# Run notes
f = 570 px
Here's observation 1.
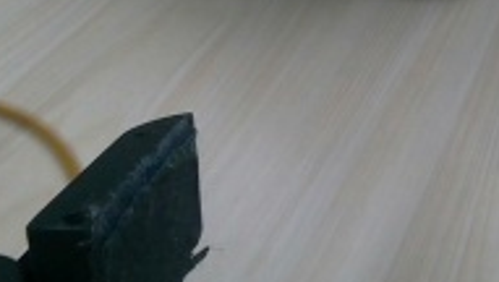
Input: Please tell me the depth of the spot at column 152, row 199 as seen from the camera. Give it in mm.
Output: 84
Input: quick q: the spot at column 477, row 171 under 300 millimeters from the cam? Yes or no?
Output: yes
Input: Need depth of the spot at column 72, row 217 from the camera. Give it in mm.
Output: 72
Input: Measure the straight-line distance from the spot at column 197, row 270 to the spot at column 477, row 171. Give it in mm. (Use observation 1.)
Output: 114
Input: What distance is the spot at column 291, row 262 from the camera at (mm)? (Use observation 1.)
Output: 206
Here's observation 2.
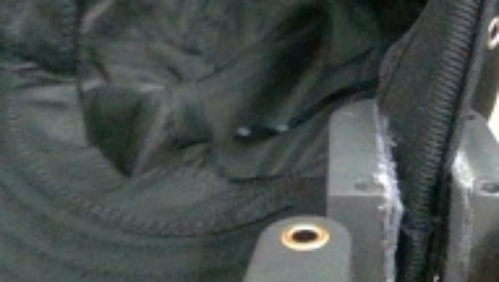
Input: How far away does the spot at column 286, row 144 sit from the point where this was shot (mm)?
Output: 259
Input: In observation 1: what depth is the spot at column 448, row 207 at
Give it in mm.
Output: 210
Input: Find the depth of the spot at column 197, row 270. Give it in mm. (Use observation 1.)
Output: 210
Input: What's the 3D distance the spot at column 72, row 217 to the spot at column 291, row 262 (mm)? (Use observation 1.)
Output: 143
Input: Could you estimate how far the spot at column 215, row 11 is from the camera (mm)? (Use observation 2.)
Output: 292
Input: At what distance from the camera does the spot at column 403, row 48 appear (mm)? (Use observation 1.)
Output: 261
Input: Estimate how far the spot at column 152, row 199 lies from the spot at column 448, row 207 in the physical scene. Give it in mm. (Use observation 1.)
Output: 156
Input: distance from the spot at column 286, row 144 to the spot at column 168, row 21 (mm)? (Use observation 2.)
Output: 89
